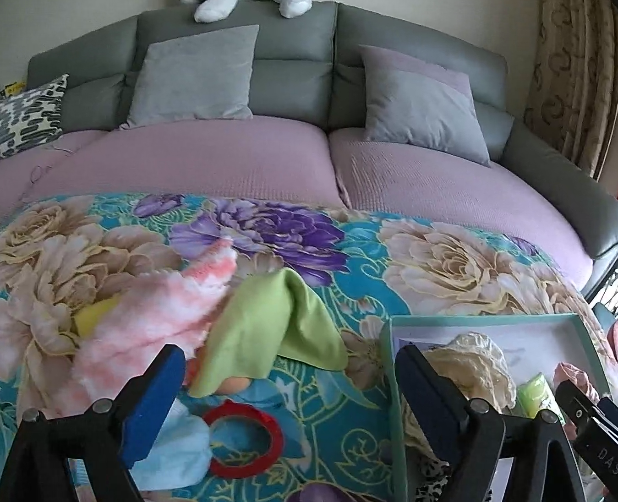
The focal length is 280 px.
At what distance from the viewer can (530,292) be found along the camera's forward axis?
0.990 ft

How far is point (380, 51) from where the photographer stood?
28.38 inches

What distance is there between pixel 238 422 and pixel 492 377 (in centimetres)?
17.7

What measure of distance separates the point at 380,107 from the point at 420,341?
67.7 centimetres

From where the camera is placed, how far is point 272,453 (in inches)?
5.57

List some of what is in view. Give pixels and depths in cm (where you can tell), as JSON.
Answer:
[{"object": "red plastic ring", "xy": [243, 436]}, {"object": "floral quilt", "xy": [449, 258], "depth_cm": 33.6}]

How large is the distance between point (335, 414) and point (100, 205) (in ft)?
1.373

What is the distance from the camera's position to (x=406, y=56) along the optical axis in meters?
0.719

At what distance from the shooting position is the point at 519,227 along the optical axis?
0.466 meters

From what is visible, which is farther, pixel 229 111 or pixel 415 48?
pixel 415 48

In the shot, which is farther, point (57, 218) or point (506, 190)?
point (506, 190)

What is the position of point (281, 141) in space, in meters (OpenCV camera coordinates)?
(-0.059, -0.246, 0.597)

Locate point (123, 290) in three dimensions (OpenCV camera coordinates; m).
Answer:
(-0.181, 0.036, 0.232)

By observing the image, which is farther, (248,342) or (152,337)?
(248,342)

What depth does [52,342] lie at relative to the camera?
0.549 ft

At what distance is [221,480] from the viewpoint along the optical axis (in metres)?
0.130

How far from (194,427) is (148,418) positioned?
7.7 centimetres

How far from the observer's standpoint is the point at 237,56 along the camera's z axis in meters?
0.701
